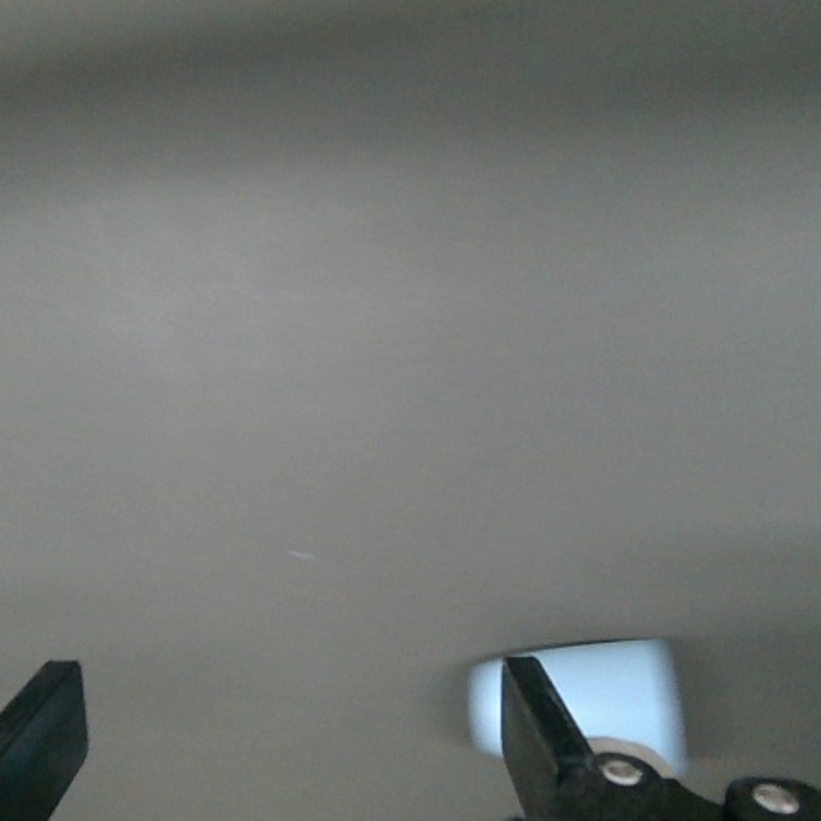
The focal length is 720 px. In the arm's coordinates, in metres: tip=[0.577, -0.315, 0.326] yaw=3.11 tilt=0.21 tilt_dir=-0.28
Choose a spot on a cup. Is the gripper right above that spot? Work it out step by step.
Cup: at (610, 696)
Going straight down, the gripper lands at: (424, 508)
Gap right in the picture ~ 0.118 m
Gap up in the picture ~ -0.119 m
Picture right, in the arm's axes = (cos(yaw), sin(yaw)) = (cos(3.11), sin(3.11)) = (-1.000, 0.032)
Picture up, in the arm's axes = (-sin(yaw), cos(yaw)) = (-0.032, -1.000)
Move = gap right * picture right + gap up * picture up = 0.118 * (-1.000, 0.032) + (-0.119) * (-0.032, -1.000) = (-0.114, 0.123) m
New position = tip + move = (0.577, -0.315) + (-0.114, 0.123) = (0.463, -0.192) m
Length of the move = sqrt((-0.114)**2 + 0.123**2) = 0.168 m
Lined up (within 0.02 m)? 0.168 >= 0.02, so no
